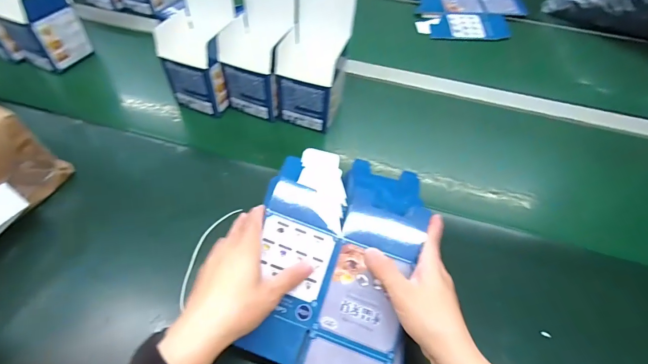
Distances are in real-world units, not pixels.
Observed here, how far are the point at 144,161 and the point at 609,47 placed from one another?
3.013ft

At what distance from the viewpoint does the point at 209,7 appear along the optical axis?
0.473 m

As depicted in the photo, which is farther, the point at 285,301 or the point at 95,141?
the point at 95,141

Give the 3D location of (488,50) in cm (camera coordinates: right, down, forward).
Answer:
(33.5, -26.9, 70.2)

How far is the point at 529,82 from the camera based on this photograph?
0.765 metres

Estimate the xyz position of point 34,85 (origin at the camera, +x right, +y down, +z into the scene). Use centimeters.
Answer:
(-55.4, -18.5, 62.8)

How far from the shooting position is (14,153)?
0.369 metres

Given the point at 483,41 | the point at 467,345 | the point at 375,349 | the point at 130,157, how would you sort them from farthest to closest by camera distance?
the point at 483,41 > the point at 130,157 > the point at 375,349 > the point at 467,345

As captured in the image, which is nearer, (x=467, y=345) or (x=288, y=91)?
(x=467, y=345)

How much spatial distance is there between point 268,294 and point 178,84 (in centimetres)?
36.7

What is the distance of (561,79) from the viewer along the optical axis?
792mm

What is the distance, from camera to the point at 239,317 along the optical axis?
26.8 centimetres

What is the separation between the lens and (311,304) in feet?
1.081

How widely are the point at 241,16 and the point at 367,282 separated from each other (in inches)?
16.13

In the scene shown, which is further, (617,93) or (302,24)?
(617,93)

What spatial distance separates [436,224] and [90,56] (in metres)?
0.644

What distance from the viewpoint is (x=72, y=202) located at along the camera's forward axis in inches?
17.03

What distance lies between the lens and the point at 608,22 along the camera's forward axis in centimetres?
68.5

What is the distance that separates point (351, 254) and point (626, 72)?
2.602 feet

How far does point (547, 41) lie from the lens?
74.1 cm

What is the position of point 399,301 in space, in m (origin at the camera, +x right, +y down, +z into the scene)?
(0.064, 0.102, 0.298)

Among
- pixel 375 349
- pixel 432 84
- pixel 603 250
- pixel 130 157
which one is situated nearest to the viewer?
pixel 375 349

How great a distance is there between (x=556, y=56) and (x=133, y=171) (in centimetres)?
87.4
